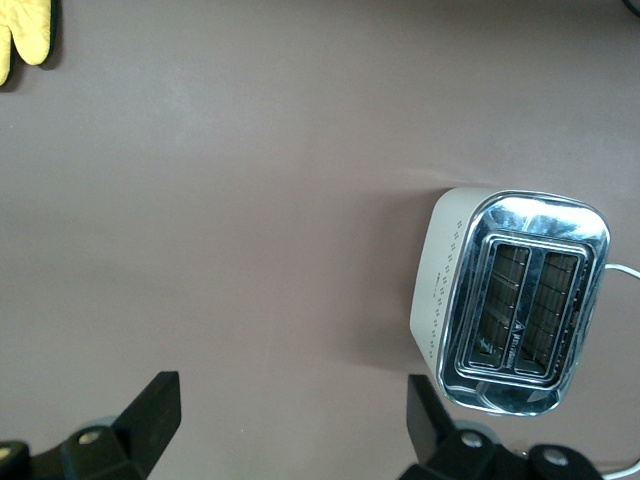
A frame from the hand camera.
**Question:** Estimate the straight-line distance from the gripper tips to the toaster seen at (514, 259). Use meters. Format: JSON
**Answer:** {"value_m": 0.334}

